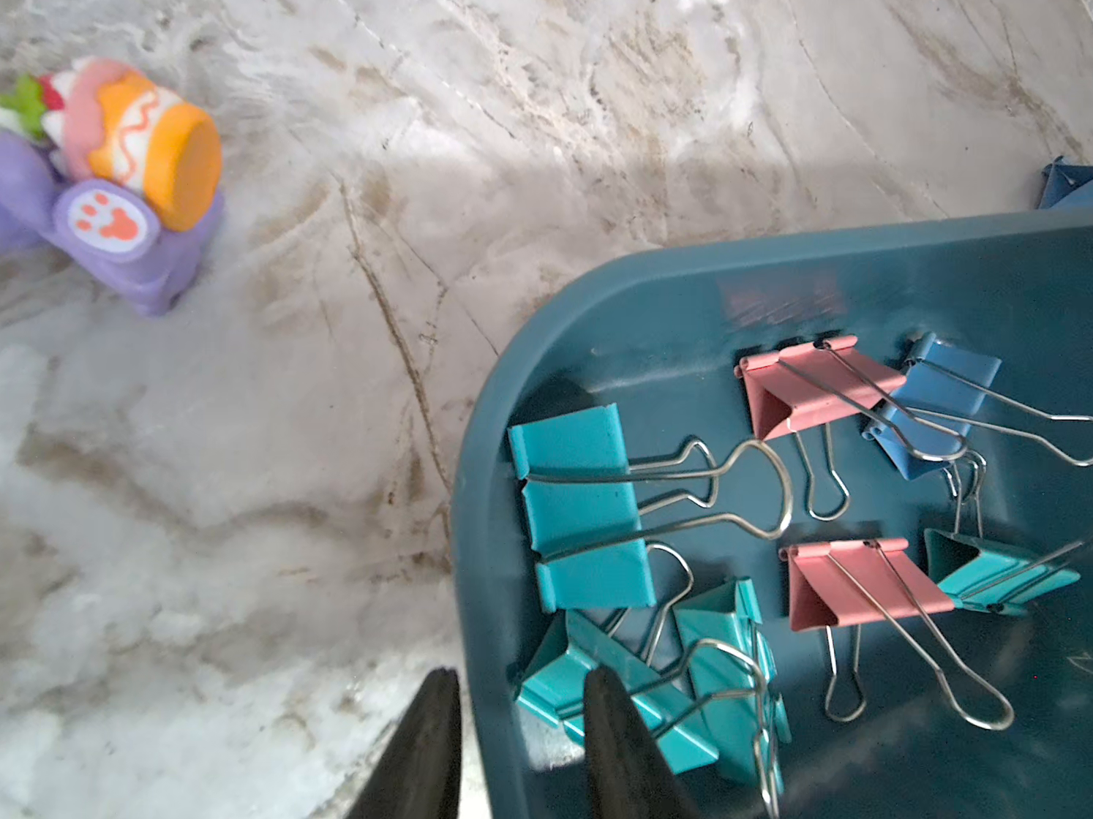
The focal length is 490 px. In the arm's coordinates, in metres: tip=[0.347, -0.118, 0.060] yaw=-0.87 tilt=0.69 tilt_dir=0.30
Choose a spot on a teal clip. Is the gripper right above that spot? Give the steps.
Teal clip: pixel (573, 649)
Going straight down, the gripper lands at: (474, 625)
Offset right in the picture ≈ 0.021 m
Offset up in the picture ≈ -0.002 m
Picture right, in the arm's axes = (cos(yaw), sin(yaw)) = (cos(-0.87), sin(-0.87)) = (0.645, -0.764)
Picture up, in the arm's axes = (-sin(yaw), cos(yaw)) = (0.764, 0.645)
Move = offset right · picture right + offset up · picture up = 0.021 · (0.645, -0.764) + (-0.002) · (0.764, 0.645) = (0.012, -0.017) m
Goal = tip + move = (0.347, -0.118) + (0.012, -0.017) = (0.359, -0.135) m
Distance to move = √(0.012² + (-0.017)²) = 0.021 m
Lined up (within 0.02 m)? 0.021 ≥ 0.02, so no
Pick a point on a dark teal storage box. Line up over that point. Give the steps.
Dark teal storage box: pixel (1067, 293)
Going straight down, the gripper lands at: (474, 625)
Offset right in the picture ≈ 0.185 m
Offset up in the picture ≈ 0.095 m
Picture right, in the arm's axes = (cos(yaw), sin(yaw)) = (cos(-0.87), sin(-0.87)) = (0.645, -0.764)
Picture up, in the arm's axes = (-sin(yaw), cos(yaw)) = (0.764, 0.645)
Move = offset right · picture right + offset up · picture up = 0.185 · (0.645, -0.764) + 0.095 · (0.764, 0.645) = (0.192, -0.080) m
Goal = tip + move = (0.347, -0.118) + (0.192, -0.080) = (0.539, -0.198) m
Distance to move = √(0.192² + (-0.080)²) = 0.208 m
Lined up before the move (within 0.02 m)? 0.208 ≥ 0.02, so no
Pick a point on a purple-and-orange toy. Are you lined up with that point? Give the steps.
Purple-and-orange toy: pixel (81, 162)
Going straight down, the gripper lands at: (474, 625)
Offset right in the picture ≈ -0.086 m
Offset up in the picture ≈ 0.093 m
Picture right, in the arm's axes = (cos(yaw), sin(yaw)) = (cos(-0.87), sin(-0.87)) = (0.645, -0.764)
Picture up, in the arm's axes = (-sin(yaw), cos(yaw)) = (0.764, 0.645)
Move = offset right · picture right + offset up · picture up = -0.086 · (0.645, -0.764) + 0.093 · (0.764, 0.645) = (0.016, 0.126) m
Goal = tip + move = (0.347, -0.118) + (0.016, 0.126) = (0.363, 0.008) m
Distance to move = √(0.016² + 0.126²) = 0.127 m
Lined up (within 0.02 m)? 0.127 ≥ 0.02, so no
